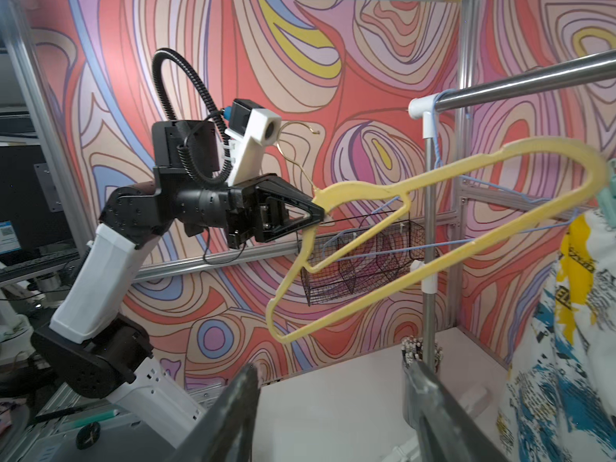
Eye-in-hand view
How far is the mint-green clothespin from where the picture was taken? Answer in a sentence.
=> Seen from the camera, the mint-green clothespin lies at a depth of 0.296 metres.
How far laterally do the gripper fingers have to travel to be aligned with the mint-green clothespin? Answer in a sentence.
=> Compared with the fingertips, the mint-green clothespin sits off to the side by 0.317 metres right.
